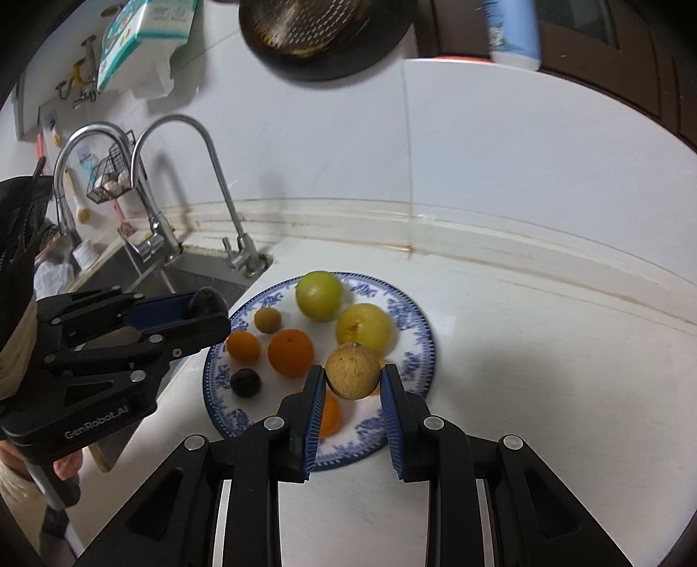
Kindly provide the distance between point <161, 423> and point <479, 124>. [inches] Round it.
About 18 in

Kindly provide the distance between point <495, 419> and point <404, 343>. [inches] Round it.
About 4 in

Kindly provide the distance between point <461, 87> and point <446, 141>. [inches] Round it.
About 3 in

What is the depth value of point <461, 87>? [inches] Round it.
About 8 in

